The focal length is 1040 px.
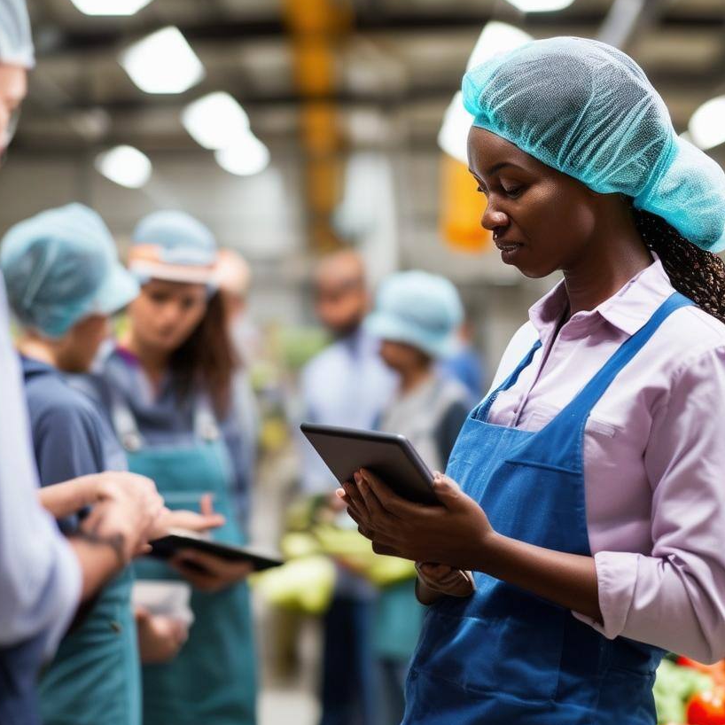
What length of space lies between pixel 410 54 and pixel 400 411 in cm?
657

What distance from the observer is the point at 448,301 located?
3.74 m

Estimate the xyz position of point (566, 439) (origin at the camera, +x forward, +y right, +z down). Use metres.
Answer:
(1.30, 0.25, 0.10)

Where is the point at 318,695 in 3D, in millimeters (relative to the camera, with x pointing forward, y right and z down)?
(3726, -157, 1186)

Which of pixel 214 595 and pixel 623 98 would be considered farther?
pixel 214 595

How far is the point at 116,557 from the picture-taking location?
3.84 ft

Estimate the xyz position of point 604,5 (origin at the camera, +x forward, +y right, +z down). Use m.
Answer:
(6.87, 1.59, -2.35)

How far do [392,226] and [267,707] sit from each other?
611 cm

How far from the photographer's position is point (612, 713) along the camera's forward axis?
4.27 feet

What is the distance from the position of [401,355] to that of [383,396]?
0.61 m

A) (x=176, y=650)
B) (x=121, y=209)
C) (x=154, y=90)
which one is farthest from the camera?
(x=121, y=209)

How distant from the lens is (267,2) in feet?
25.2

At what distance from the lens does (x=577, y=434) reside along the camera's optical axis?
1.30m

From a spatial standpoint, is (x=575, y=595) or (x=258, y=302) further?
(x=258, y=302)

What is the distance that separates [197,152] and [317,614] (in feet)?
25.2

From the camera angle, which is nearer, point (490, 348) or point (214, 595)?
point (214, 595)

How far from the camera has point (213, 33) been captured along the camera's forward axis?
7.43 metres

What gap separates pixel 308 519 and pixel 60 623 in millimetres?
2739

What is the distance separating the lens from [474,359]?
6.47 m

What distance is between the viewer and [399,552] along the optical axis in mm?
1382

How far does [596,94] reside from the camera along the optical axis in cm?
135

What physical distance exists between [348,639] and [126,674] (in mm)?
1926

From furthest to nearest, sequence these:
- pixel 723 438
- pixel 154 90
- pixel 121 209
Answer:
pixel 121 209, pixel 154 90, pixel 723 438
